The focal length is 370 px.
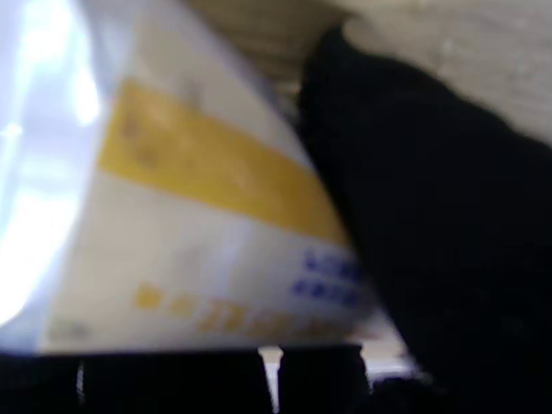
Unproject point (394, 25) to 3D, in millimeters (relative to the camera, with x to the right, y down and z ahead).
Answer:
(19, -30, 64)

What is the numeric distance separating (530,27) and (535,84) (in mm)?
15

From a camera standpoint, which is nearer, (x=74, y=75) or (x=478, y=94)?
(x=74, y=75)

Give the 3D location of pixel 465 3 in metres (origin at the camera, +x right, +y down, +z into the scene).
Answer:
(0.030, -0.032, 0.063)

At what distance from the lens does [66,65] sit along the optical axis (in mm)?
46

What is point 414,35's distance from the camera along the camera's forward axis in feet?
0.217

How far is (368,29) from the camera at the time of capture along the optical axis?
0.064 meters

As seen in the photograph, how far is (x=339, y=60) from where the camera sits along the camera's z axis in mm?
72

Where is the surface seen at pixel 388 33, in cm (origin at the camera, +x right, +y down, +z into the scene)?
(1.9, -2.9, 6.5)

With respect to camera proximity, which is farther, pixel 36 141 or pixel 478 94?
pixel 478 94

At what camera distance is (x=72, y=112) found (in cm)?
4.8

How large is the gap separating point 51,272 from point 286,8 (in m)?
0.055

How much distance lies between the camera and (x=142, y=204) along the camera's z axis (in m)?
0.053

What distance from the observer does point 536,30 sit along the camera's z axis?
2.70 inches

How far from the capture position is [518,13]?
0.215 feet

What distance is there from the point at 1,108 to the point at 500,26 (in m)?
0.080

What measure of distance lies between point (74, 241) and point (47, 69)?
24 millimetres

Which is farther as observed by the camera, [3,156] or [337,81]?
[337,81]

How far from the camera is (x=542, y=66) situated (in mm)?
75
